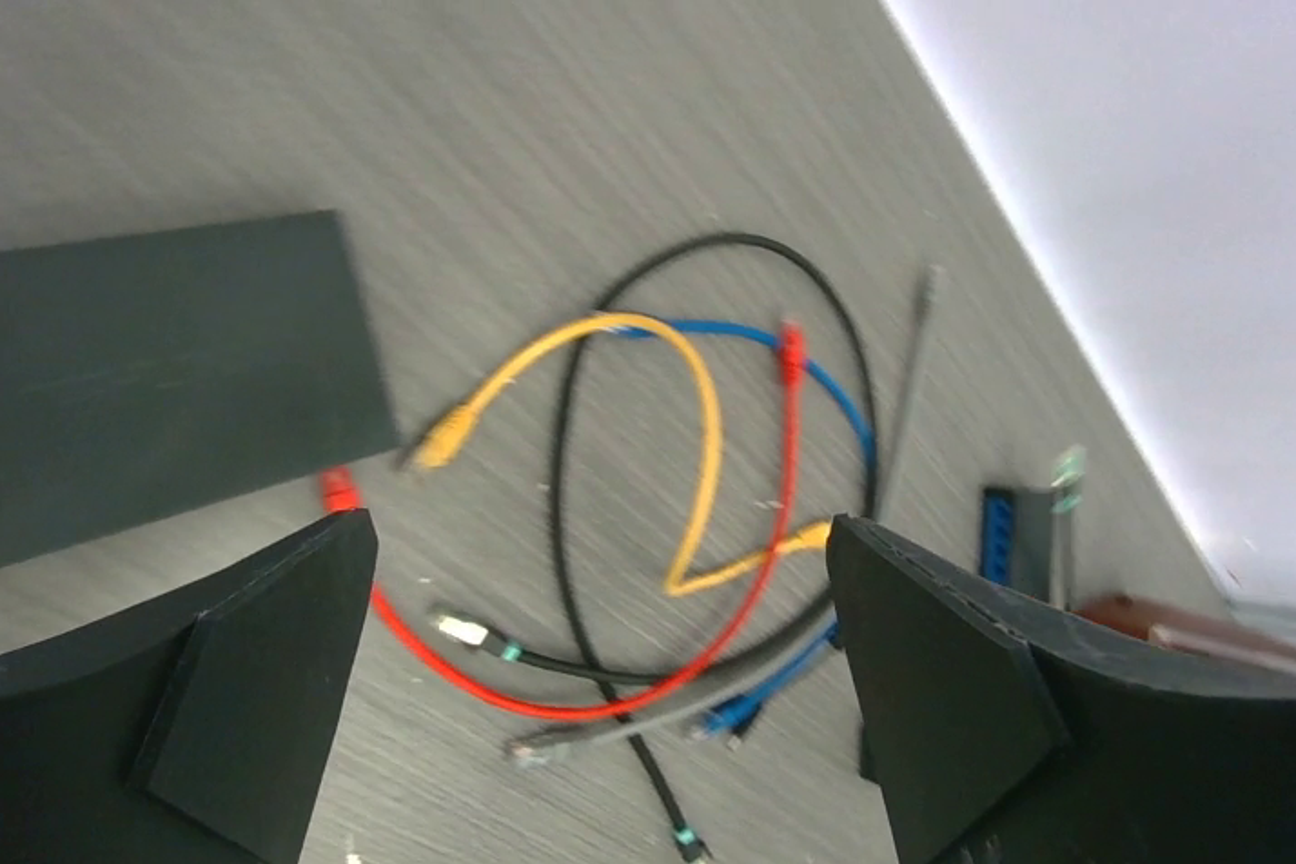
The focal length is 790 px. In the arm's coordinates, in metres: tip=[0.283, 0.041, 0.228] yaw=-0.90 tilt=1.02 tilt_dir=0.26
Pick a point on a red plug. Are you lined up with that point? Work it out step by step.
Red plug: pixel (792, 340)
Spot straight below the gripper: (324, 492)
Gap right in the image ≈ 0.268 m
Gap up in the image ≈ 0.086 m
Image right, in the arm's axes = (cos(yaw), sin(yaw)) = (cos(-0.90), sin(-0.90)) = (0.622, -0.783)
Image up, in the arm's axes = (-sin(yaw), cos(yaw)) = (0.783, 0.622)
Move = gap right × image right + gap up × image up = 0.268 × (0.622, -0.783) + 0.086 × (0.783, 0.622) = (0.234, -0.156) m
Target = tip + move = (0.283, 0.041) + (0.234, -0.156) = (0.517, -0.115) m
Distance to move = √(0.234² + (-0.156)²) = 0.281 m
Lined up (within 0.02 m)? 0.281 ≥ 0.02, so no
